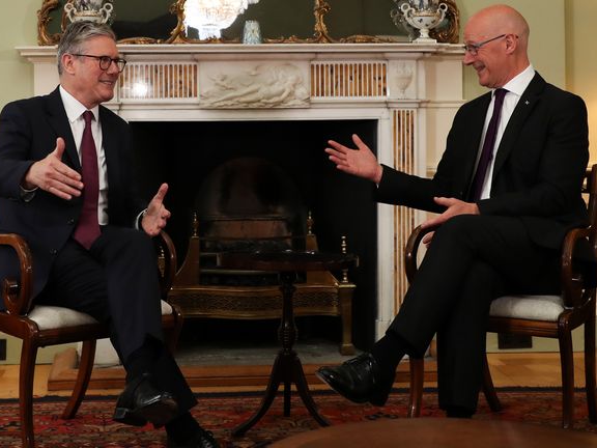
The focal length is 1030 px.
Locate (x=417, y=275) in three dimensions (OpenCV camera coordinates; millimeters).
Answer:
(351, 152, 3054)

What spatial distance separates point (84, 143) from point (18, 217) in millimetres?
340

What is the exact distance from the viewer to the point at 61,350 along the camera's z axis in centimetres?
471

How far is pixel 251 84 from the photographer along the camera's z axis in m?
4.53

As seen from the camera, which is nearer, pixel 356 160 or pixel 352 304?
pixel 356 160

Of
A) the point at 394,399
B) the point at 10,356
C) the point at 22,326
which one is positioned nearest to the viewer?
the point at 22,326

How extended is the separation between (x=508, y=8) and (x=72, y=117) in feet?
4.97

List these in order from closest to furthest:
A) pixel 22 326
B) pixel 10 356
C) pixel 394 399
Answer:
pixel 22 326
pixel 394 399
pixel 10 356

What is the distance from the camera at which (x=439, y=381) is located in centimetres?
300

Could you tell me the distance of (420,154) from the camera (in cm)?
466

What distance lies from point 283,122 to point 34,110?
1902mm

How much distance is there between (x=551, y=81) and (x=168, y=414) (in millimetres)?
2814

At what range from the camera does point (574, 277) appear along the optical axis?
3.19 m

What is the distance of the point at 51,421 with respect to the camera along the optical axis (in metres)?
3.56

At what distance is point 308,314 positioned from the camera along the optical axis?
15.6 feet

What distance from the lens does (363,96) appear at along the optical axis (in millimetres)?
4622

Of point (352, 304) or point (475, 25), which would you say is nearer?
point (475, 25)

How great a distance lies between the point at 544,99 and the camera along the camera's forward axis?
3382 millimetres

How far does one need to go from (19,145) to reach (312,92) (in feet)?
5.61

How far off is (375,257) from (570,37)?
1435 mm

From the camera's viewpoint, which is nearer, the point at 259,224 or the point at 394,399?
the point at 394,399

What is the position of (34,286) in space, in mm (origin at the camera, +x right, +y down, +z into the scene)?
(-796, 189, 3087)

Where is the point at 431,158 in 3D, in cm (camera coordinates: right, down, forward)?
(61, -30, 475)
